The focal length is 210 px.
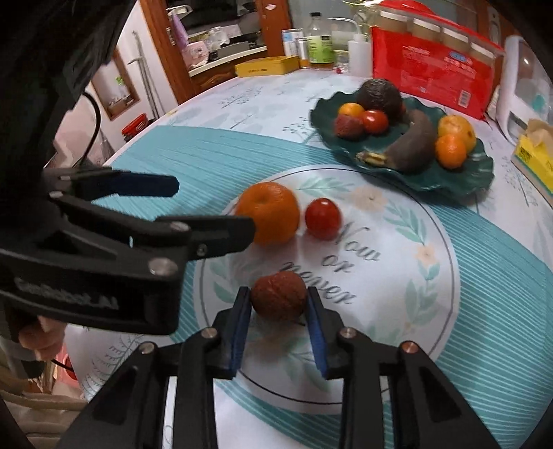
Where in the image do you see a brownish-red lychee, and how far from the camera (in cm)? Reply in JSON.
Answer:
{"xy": [279, 299], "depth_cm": 10.6}

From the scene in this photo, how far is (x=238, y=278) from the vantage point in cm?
14.4

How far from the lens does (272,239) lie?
0.134m

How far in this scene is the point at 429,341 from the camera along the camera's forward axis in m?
0.095

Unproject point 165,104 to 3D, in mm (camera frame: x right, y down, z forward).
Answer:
(-786, -932, 1107)

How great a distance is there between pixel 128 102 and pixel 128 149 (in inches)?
51.15

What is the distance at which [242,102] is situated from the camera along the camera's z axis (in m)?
0.350

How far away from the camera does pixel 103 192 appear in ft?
0.343

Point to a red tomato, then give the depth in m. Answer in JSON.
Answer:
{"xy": [323, 218], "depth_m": 0.136}

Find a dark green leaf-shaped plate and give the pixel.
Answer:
[460,176]

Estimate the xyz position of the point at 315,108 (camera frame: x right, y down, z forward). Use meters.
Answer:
(0.047, -0.161, 0.225)

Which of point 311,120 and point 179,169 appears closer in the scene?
point 311,120

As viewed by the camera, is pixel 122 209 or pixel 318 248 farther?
pixel 122 209

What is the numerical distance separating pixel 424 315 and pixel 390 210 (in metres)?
0.088

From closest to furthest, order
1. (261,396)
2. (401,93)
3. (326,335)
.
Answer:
1. (326,335)
2. (261,396)
3. (401,93)

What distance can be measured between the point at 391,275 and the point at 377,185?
87 millimetres

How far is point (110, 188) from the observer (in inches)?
4.30

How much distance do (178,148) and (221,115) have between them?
4.27 inches

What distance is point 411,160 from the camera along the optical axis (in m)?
0.155

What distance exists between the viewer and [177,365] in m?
0.063
